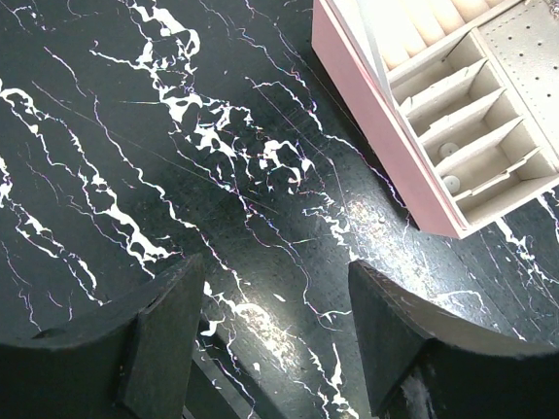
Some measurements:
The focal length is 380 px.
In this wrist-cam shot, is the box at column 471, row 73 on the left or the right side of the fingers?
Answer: Right.
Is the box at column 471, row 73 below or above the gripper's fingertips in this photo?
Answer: Above.
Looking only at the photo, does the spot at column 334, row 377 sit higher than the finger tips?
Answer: No.
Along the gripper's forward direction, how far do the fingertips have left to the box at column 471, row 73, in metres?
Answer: 0.131 m.
